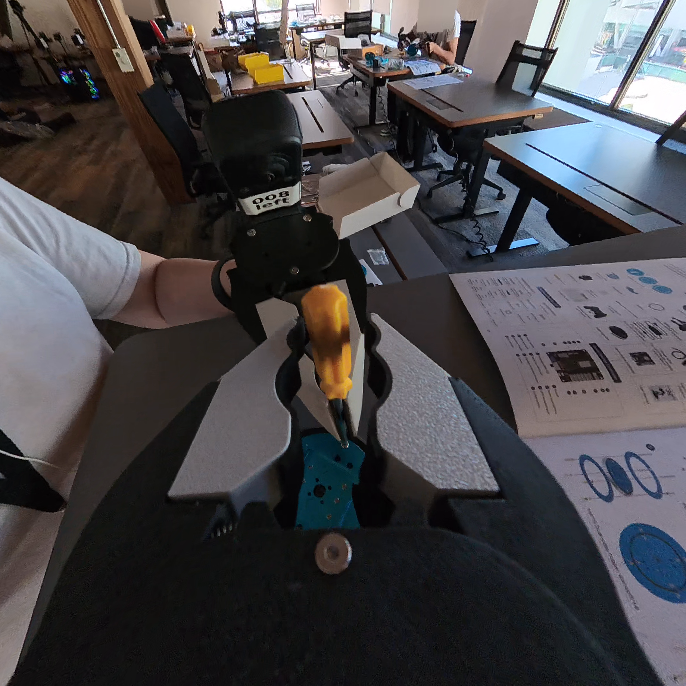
Question: How far does the camera sit from the open white cardboard box @ <363, 195>? Answer in a sentence.
Answer: The open white cardboard box @ <363, 195> has a depth from the camera of 123.6 centimetres.

Question: I'm trying to figure out how much farther back the surface at <287, 185> is than the yellow handle @ <329, 354>. Any idea? Answer in a sentence.
Answer: From the camera, the surface at <287, 185> is more distant than the yellow handle @ <329, 354> by 4.5 centimetres.

Question: How much distance separates the camera from the blue disc @ <325, 486>? Answer in a sentence.
Answer: The blue disc @ <325, 486> has a depth from the camera of 20.6 centimetres.

Question: what is distance between the open white cardboard box @ <363, 195> and the blue disc @ <325, 486>
Answer in a sentence.
Answer: In the real scene, the open white cardboard box @ <363, 195> and the blue disc @ <325, 486> are separated by 125.2 centimetres, point to point.

Question: The surface at <265, 172> vs the surface at <464, 497>, which is nearer the lens? Answer in a sentence.
Answer: Checking the surface at <265, 172> against the surface at <464, 497>, the one with less depth is the surface at <464, 497>.

